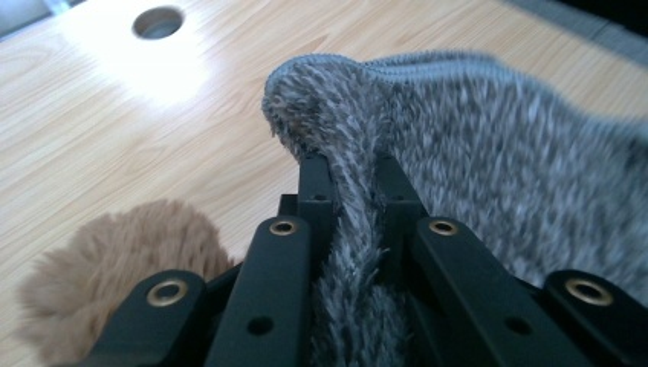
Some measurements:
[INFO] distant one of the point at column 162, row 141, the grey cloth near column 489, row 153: The point at column 162, row 141
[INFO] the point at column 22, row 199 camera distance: 23.4 cm
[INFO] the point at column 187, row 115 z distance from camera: 26.4 cm
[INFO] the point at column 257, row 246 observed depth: 7.1 cm
